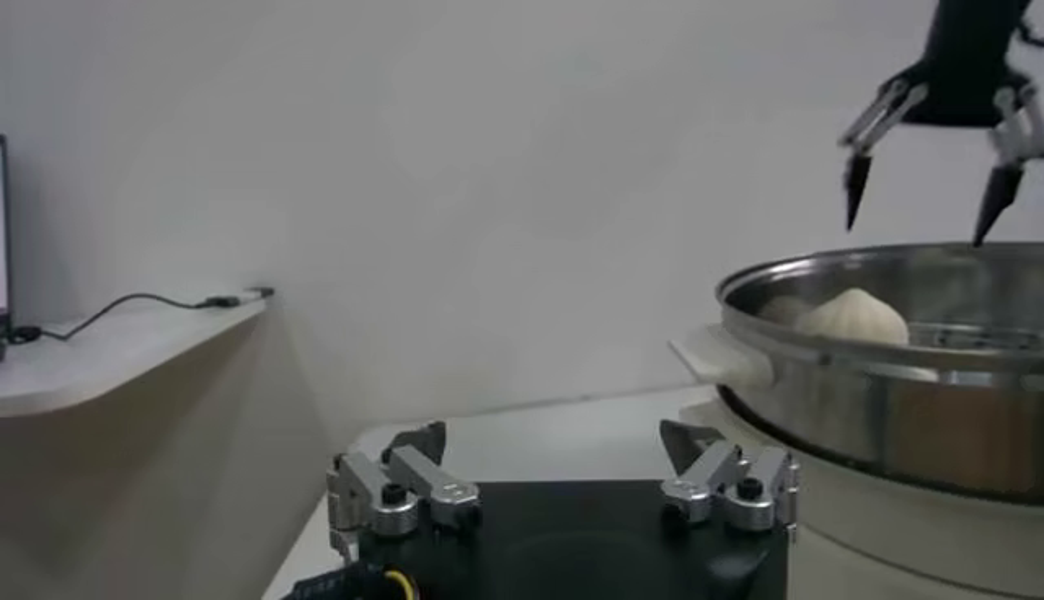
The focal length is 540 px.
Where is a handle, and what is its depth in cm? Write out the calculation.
Pixel: (723, 361)
Opposite edges: (677, 357), (767, 357)
Span in pixels = 767 - 677 = 90 px
Actual span: about 5.8 cm
Depth = focal length * actual span / span in pixels = 540 * 5.8 / 90 = 34.8 cm
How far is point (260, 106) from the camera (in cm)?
66.8
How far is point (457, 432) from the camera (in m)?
0.724
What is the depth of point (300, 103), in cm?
66.9
